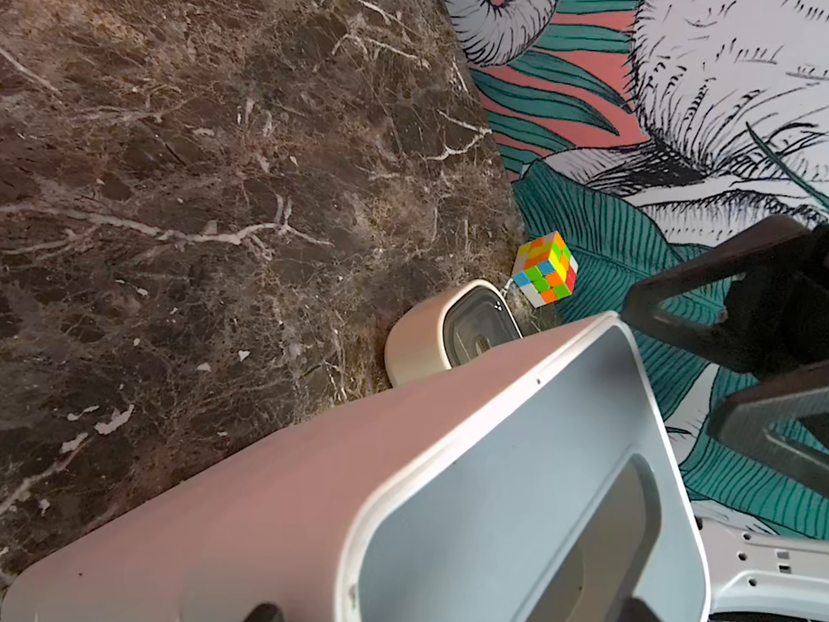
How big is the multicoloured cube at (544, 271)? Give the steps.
Actual size ≈ 7.7 cm
Opposite edges: (527, 243), (562, 298)
Apparent size = √((562 - 527)² + (298 - 243)²) = 65 px
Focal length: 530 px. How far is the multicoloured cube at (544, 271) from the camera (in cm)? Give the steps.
Distance from the camera = focal length × actual size / apparent size = 530 × 7.7 / 65 = 62.8 cm
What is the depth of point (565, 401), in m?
0.167
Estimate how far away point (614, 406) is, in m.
0.194
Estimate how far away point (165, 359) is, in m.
0.312
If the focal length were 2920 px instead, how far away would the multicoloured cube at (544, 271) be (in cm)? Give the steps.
Distance from the camera = focal length × actual size / apparent size = 2920 × 7.7 / 65 = 345.9 cm
